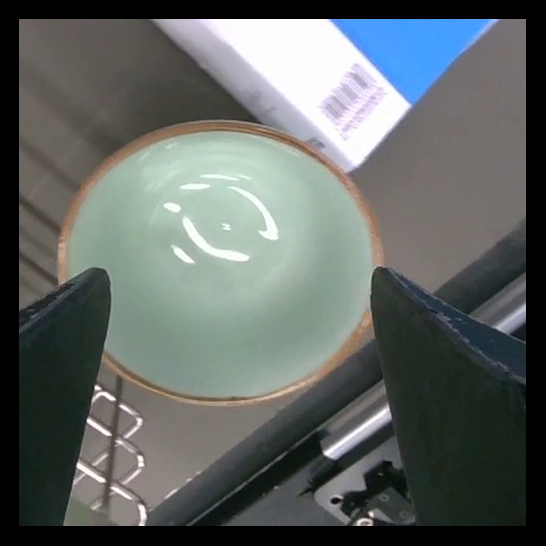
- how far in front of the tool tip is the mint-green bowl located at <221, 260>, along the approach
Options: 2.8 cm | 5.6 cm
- 5.6 cm
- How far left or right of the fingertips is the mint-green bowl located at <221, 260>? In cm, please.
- left 1.0 cm
